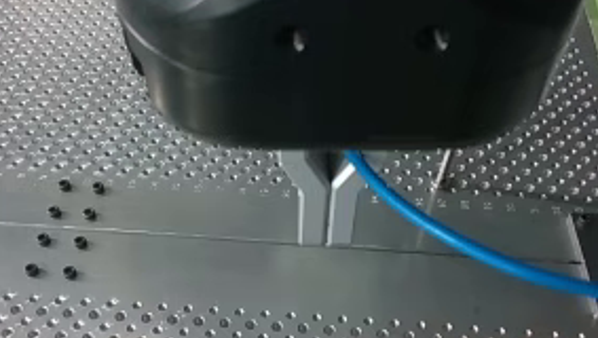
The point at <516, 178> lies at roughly 60 cm from the camera.
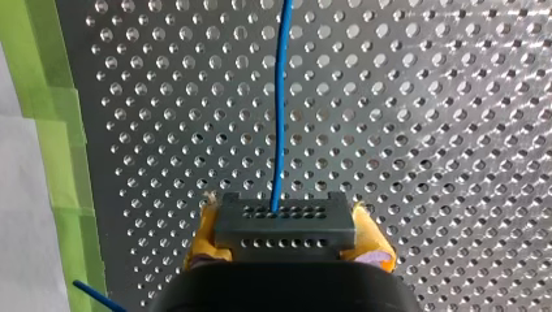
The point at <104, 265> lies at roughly 37 cm from the camera.
